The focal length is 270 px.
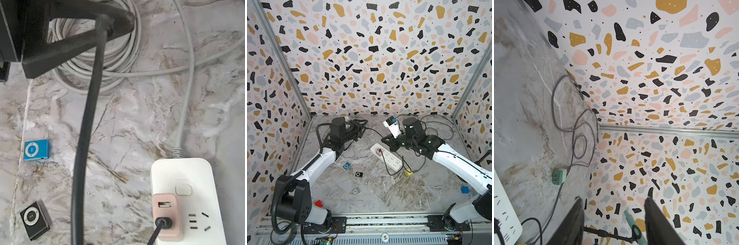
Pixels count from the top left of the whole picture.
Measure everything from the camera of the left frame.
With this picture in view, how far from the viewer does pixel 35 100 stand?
1.514ft

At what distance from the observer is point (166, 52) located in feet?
1.563

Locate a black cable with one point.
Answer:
(86, 126)

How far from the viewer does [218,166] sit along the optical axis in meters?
0.384

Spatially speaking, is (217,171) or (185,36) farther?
(185,36)

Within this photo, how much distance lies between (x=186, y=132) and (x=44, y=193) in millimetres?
225

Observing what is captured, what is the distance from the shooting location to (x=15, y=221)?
37.2 cm

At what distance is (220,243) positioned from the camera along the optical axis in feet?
1.044

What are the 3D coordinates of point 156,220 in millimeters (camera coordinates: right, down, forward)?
(29, 85, 264)

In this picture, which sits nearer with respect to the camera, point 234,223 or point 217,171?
point 234,223

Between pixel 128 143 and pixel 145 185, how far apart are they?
0.061 m

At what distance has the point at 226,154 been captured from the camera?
39.1 cm

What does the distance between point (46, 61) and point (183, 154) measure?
27.0 cm

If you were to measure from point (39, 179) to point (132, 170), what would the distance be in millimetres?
142

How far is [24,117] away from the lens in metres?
0.448

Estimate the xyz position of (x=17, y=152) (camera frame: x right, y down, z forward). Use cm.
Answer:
(-17.4, 4.6, 42.0)

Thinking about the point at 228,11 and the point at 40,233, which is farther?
the point at 228,11

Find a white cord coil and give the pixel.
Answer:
(114, 44)

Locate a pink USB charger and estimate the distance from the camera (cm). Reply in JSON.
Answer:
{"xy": [169, 212], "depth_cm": 28.9}

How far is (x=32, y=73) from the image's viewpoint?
177 mm
